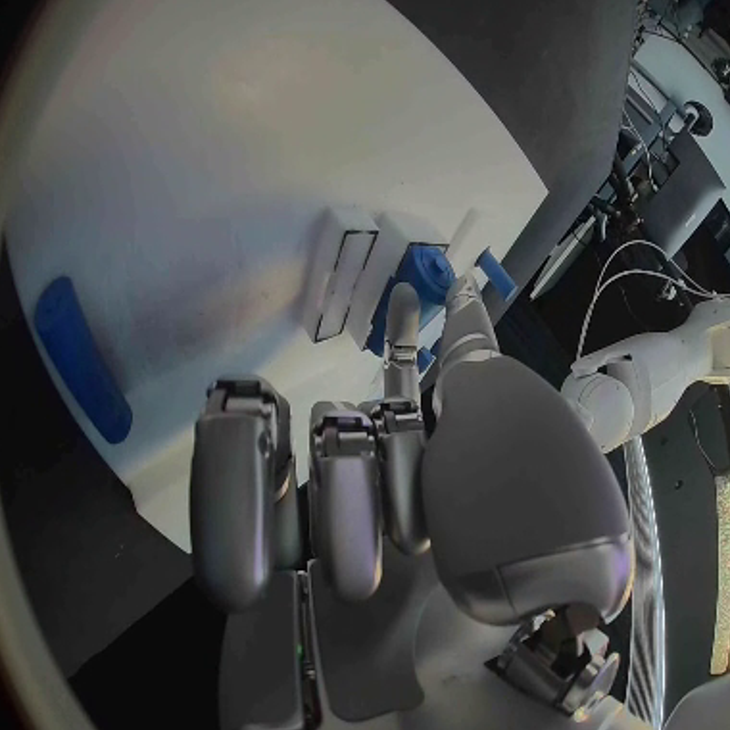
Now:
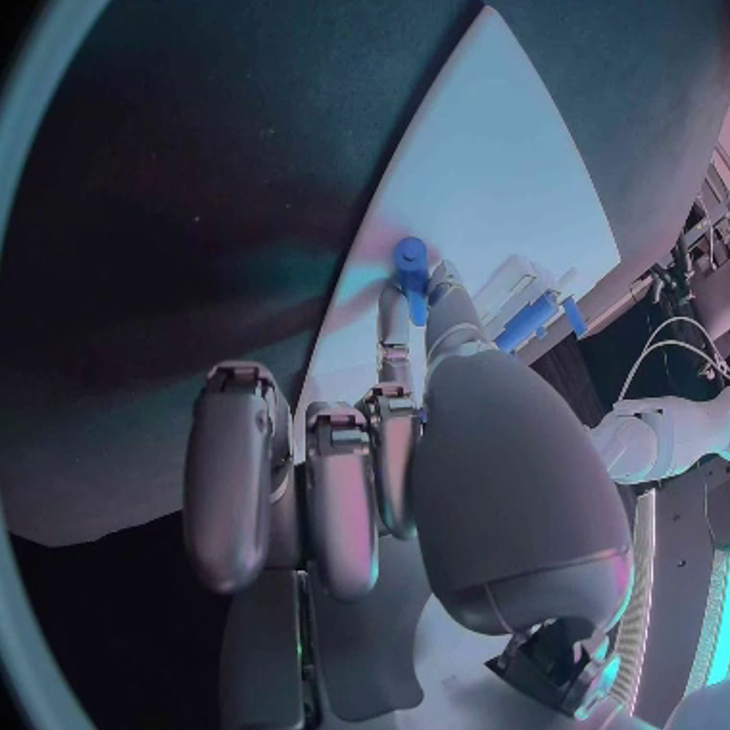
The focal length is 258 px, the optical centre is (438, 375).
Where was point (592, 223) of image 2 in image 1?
[472, 133]
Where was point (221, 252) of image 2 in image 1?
moved
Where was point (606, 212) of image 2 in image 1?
[491, 111]
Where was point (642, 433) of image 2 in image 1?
[612, 390]
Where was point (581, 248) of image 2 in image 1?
[471, 179]
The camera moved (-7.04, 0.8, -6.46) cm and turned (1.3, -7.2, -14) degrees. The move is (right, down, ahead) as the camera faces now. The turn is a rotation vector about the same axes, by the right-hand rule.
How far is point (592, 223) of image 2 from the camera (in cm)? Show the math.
In image 1: (472, 133)
Lens distortion: too large to triangulate
Depth by eye ≈ 17.8 cm
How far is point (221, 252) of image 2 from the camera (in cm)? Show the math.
In image 1: it moved, so can't triangulate
Depth by eye ≈ 6.6 cm
